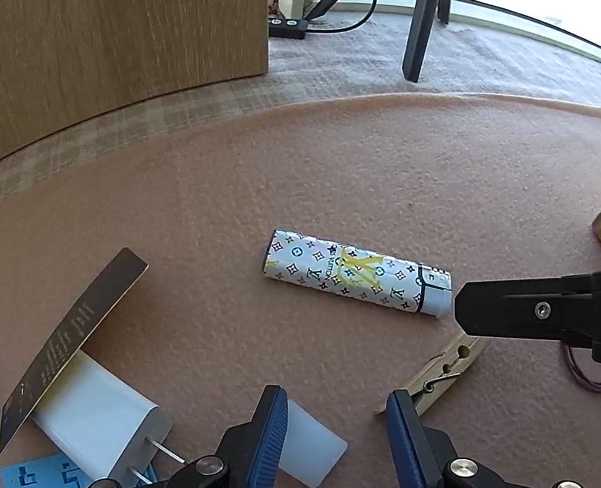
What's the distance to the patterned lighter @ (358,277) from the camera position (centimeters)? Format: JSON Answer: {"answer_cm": 14.5}
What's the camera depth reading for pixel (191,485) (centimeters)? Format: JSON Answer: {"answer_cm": 6.4}
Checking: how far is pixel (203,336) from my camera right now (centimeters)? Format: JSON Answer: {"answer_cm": 13.8}
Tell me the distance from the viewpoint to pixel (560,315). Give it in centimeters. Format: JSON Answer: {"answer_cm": 8.0}
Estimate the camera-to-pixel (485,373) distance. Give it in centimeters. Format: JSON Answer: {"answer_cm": 13.5}
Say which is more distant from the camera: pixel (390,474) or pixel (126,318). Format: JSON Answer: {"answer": "pixel (126,318)"}
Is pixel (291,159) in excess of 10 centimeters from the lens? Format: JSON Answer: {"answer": true}
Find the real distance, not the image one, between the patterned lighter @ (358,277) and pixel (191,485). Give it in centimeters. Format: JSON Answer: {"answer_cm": 10.2}
